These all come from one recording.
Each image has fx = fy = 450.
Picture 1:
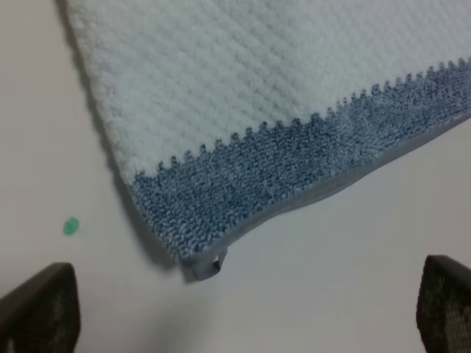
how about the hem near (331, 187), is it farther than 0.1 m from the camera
Yes.
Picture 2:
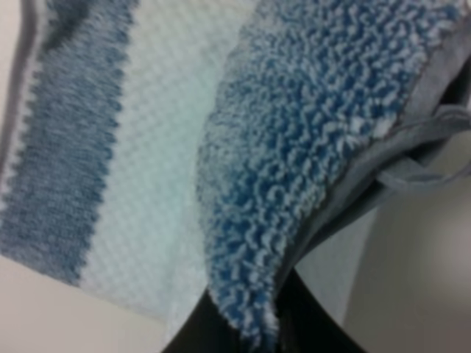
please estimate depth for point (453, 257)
0.248 m.
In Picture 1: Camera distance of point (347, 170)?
0.236 m.
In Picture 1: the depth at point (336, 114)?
0.229 m.
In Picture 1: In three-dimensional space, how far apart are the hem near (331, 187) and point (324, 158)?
0.028 m.
